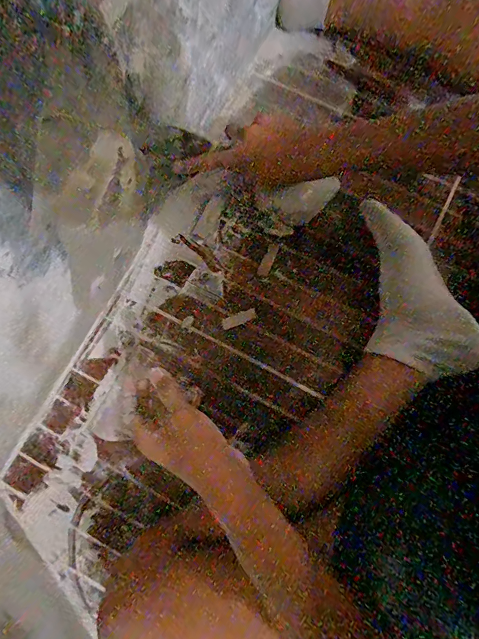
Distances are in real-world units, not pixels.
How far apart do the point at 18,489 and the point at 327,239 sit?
0.49m

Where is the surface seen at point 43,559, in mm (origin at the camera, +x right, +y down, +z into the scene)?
(-223, 273, 410)

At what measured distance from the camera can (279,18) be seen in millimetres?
555

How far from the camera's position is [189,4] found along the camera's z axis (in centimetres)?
34.9

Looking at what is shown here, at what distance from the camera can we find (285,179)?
518 millimetres

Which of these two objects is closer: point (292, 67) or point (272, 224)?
point (272, 224)

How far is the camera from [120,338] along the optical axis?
0.47 m

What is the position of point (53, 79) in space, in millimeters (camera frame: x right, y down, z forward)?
(-130, -167, 251)

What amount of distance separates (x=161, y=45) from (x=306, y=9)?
0.34 meters

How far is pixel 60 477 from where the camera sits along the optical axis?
1.425 ft

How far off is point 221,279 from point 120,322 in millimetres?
145

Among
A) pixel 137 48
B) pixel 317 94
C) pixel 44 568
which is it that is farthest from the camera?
pixel 317 94

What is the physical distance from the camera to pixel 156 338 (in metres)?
0.47

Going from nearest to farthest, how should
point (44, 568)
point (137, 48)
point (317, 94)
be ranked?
point (137, 48)
point (44, 568)
point (317, 94)

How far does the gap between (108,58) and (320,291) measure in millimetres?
329

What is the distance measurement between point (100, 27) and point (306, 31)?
0.43 m

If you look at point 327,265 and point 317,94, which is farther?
point 317,94

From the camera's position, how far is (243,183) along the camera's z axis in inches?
20.05

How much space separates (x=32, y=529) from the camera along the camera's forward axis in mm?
418

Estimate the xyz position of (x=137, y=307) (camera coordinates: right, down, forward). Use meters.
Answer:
(-0.135, -0.015, 0.477)

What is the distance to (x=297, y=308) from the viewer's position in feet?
1.55

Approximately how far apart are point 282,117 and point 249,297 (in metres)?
0.29
